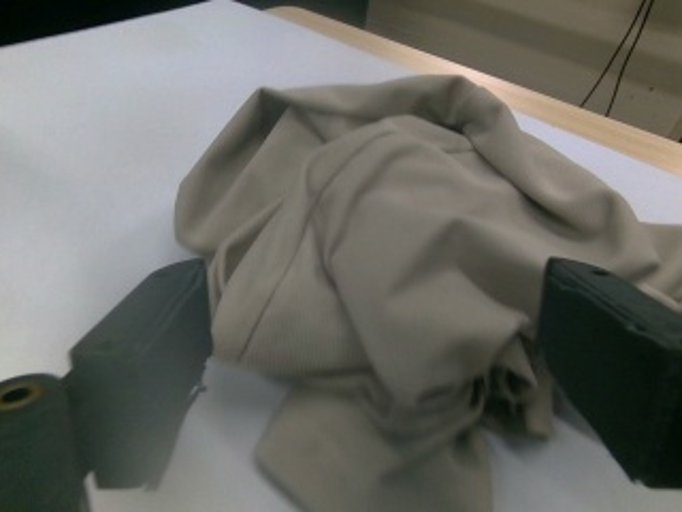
How far away from the viewer does the spot at pixel x=333, y=400 sit? Report lengths in mm. 152 mm or so.
Where along the depth axis is the spot at pixel x=595, y=387, counting from the camera? Report lengths in mm. Estimated at 81 mm.
Find the depth of the spot at pixel x=177, y=466. Report lengths in mm. About 149 mm from the camera.
